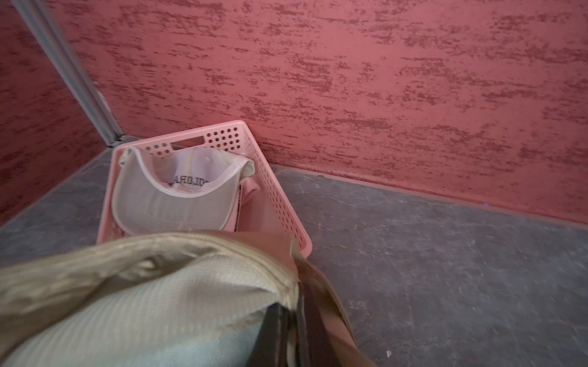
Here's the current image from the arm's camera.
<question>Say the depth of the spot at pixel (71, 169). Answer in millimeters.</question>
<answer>519 mm</answer>
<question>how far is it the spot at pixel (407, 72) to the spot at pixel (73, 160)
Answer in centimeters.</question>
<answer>76.9 cm</answer>
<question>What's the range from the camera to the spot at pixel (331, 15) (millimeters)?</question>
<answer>310 mm</answer>
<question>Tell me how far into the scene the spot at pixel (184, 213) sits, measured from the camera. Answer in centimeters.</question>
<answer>33.9 cm</answer>
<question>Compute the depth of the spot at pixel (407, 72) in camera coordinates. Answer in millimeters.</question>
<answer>335 mm</answer>
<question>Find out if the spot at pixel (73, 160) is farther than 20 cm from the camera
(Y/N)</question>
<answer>Y</answer>
